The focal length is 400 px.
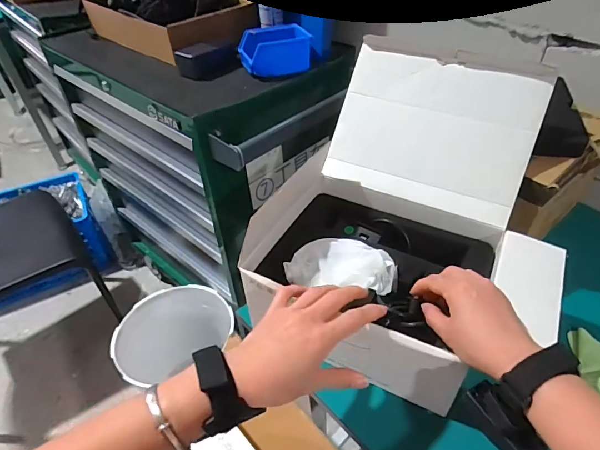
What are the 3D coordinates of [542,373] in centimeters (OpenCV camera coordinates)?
(18.9, 11.5, 30.0)

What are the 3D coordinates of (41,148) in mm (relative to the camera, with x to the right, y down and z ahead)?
(-1385, -412, 2277)

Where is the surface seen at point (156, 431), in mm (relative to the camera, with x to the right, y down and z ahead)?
(-103, 149, 300)

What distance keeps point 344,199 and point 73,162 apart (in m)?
1.953

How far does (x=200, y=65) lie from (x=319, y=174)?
43.1cm

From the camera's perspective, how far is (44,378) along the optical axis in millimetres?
1355

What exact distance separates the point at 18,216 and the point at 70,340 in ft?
1.530

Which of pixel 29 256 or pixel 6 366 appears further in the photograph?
pixel 6 366

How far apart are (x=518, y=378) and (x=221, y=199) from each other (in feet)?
2.149

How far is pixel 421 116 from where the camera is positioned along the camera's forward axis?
1.813 feet

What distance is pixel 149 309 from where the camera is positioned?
1154mm

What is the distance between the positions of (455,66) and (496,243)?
0.243 metres

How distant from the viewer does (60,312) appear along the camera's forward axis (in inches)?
62.59

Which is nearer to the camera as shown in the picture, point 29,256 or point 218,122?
point 218,122

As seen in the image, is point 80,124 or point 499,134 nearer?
point 499,134

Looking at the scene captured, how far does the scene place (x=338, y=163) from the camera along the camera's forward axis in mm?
596

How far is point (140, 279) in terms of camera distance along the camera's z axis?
1.632 m

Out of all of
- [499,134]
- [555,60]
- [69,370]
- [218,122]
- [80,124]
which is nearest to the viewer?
[499,134]

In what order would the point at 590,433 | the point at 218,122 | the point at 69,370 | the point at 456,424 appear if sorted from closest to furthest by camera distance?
the point at 590,433, the point at 456,424, the point at 218,122, the point at 69,370

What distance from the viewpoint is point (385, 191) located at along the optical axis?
0.568 m

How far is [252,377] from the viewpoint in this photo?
12.90 inches

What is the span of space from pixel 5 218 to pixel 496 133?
1315 millimetres

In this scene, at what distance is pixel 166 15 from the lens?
1031 mm
